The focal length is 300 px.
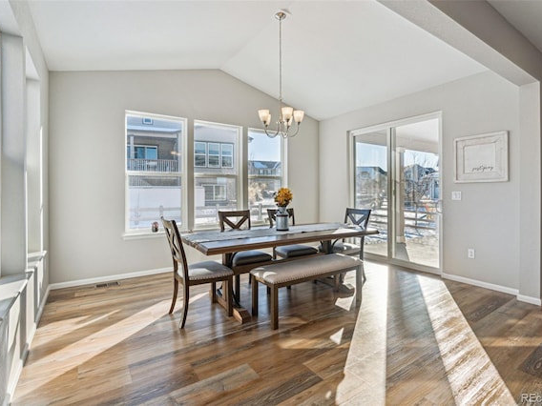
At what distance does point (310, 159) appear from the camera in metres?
5.84

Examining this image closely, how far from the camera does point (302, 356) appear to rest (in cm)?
217

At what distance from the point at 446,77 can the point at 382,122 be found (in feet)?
3.61

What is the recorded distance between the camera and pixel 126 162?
4142 mm

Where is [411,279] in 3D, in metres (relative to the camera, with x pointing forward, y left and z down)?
(3.91, -1.84, 1.00)

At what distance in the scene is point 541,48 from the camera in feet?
9.77

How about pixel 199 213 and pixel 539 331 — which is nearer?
pixel 539 331

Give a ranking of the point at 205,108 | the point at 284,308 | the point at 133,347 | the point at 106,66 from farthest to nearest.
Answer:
the point at 205,108, the point at 106,66, the point at 284,308, the point at 133,347

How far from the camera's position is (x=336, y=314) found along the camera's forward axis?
114 inches

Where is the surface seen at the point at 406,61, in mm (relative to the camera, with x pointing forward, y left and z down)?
(3680, -1668, -1738)

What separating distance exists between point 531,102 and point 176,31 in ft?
12.5

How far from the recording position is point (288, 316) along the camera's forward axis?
9.38 feet

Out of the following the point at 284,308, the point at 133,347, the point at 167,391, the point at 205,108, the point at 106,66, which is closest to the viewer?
the point at 167,391

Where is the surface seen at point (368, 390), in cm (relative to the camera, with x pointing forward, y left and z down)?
(180, -58, 112)

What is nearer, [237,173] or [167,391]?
[167,391]

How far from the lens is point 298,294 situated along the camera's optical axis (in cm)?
349

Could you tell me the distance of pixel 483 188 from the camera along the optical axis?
3.63 meters

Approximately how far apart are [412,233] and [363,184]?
1.22 metres

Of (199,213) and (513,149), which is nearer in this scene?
(513,149)

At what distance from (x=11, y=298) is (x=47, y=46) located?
2611 millimetres

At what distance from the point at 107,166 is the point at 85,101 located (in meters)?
0.82

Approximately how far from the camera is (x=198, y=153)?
468 cm

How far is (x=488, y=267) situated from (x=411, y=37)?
9.25 feet
